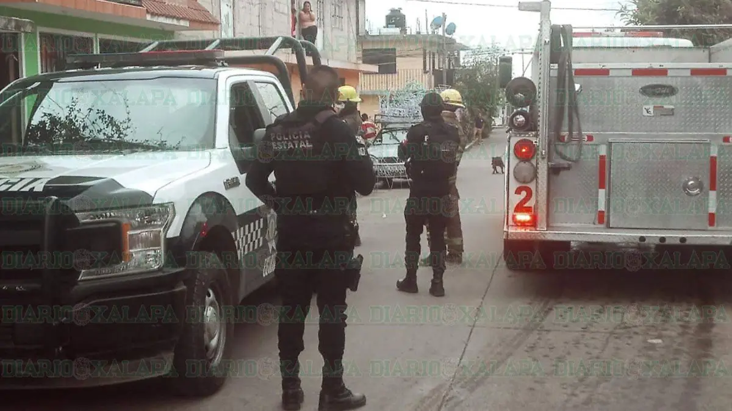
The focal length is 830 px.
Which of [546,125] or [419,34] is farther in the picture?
[419,34]

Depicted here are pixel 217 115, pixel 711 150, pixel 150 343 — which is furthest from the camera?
pixel 711 150

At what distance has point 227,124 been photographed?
226 inches

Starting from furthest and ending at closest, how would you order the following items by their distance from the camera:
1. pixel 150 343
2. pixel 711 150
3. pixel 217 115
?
pixel 711 150 > pixel 217 115 > pixel 150 343

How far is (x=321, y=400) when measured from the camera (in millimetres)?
4836

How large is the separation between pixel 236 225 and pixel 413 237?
2.78m

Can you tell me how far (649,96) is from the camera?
718cm

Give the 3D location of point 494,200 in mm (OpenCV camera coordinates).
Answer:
(2543, -103, 16484)

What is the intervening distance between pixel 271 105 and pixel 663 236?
3.53 m

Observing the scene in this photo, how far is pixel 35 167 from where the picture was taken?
4828 mm

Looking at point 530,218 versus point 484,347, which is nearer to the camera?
point 484,347

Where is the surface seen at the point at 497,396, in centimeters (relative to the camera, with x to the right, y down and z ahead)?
(80, 116, 506)

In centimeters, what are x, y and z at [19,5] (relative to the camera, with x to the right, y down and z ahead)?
(-491, -284, 1180)

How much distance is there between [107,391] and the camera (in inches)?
203

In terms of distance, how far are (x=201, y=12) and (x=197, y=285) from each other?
1375 centimetres

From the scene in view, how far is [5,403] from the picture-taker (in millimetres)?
4973

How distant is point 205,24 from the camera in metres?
17.1

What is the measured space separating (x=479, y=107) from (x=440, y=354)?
142 feet

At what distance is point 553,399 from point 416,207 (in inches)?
121

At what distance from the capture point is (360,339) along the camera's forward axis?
6.39 meters

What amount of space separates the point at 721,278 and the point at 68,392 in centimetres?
649

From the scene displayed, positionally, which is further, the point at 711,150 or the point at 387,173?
the point at 387,173

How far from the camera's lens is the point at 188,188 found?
4.76 metres
